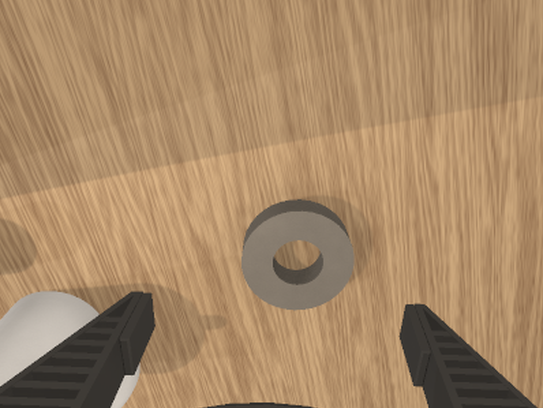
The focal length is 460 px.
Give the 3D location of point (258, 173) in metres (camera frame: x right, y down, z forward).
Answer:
(-0.007, -0.018, 0.286)

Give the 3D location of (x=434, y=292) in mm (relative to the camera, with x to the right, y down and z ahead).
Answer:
(117, 63, 318)

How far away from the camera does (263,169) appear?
0.28 metres

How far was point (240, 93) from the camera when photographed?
26.8 centimetres

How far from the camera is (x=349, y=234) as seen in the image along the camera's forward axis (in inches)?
11.86

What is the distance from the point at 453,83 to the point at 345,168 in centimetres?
7.9

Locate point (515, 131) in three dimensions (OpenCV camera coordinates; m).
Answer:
(0.150, -0.044, 0.275)

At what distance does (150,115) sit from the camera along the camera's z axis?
27.3 cm

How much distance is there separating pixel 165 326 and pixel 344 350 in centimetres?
13.1

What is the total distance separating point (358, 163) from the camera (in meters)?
0.28

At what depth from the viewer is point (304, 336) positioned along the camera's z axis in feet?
1.09

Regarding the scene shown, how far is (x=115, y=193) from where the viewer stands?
0.29 metres

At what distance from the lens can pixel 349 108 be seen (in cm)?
27.1

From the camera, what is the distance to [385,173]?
28.5 cm
